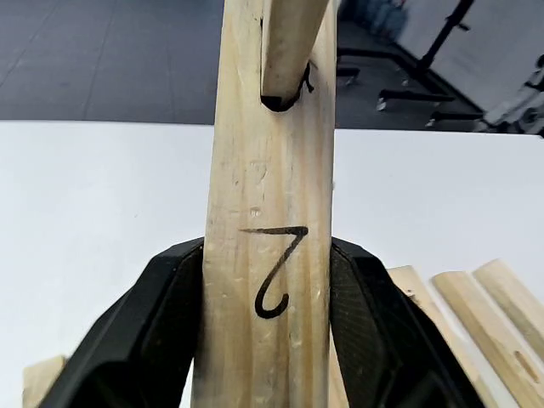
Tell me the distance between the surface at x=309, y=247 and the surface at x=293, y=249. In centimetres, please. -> A string stretched from the surface at x=309, y=247 to the surface at x=293, y=249 would measure 0.5 cm.
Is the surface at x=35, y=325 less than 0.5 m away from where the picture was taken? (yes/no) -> Yes.
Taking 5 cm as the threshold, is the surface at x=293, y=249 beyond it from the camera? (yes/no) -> Yes.
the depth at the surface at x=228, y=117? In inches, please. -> Measured from the camera, the surface at x=228, y=117 is 3.4 in away.
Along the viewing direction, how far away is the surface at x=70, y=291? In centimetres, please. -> From where the picture was taken, the surface at x=70, y=291 is about 22.9 cm away.
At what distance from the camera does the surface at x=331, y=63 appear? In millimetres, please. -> Looking through the camera, the surface at x=331, y=63 is about 90 mm away.
